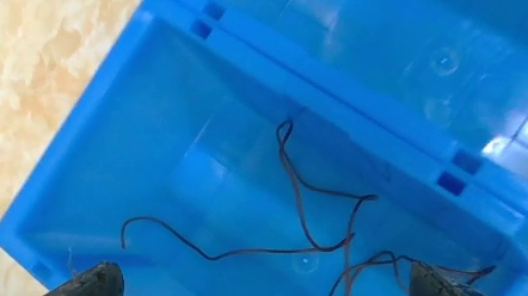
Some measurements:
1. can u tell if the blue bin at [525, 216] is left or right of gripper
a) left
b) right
b
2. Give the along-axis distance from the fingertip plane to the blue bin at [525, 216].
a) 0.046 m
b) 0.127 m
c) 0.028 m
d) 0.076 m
a
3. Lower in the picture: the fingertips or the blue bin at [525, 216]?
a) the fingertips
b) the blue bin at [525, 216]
a
